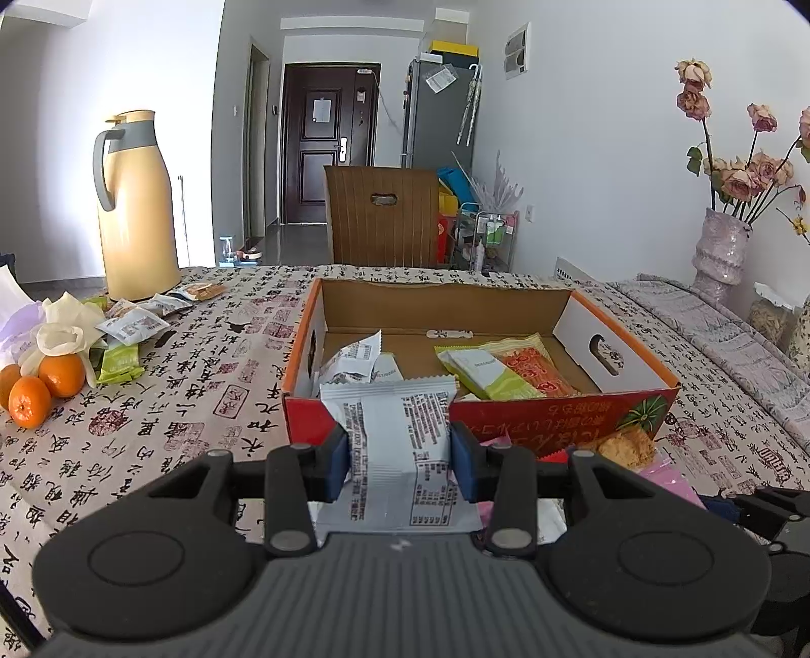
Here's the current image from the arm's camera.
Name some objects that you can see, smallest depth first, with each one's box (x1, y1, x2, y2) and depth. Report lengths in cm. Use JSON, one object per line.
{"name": "green snack bag", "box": [98, 344, 144, 384], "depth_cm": 31.8}
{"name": "brown cardboard box", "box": [282, 279, 679, 457], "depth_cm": 33.9}
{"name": "green snack bag", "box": [436, 348, 544, 400], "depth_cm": 34.8}
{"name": "yellow thermos jug", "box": [93, 110, 181, 300], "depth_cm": 42.7}
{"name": "brown cardboard box", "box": [325, 166, 439, 268], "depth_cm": 116.0}
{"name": "gray refrigerator", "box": [401, 60, 475, 172], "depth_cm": 265.0}
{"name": "dark brown door", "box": [282, 64, 380, 223], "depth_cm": 395.3}

